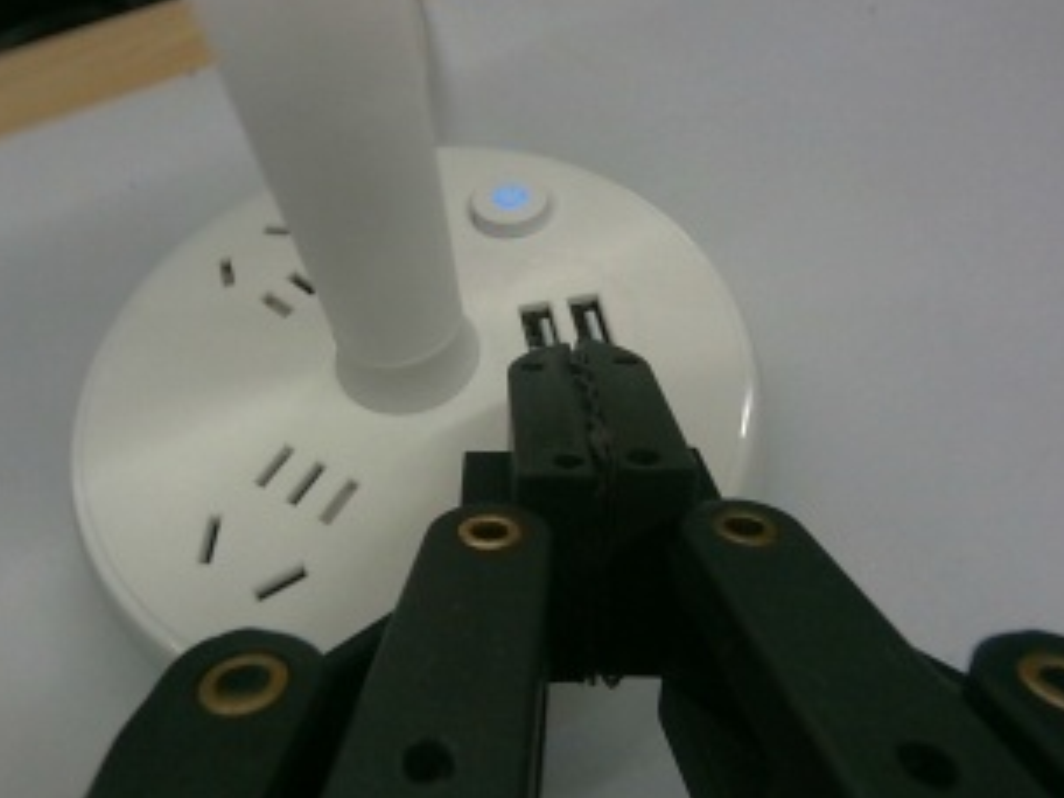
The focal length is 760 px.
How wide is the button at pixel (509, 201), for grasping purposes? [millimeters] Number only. 15
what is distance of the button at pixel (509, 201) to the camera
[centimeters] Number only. 14.8
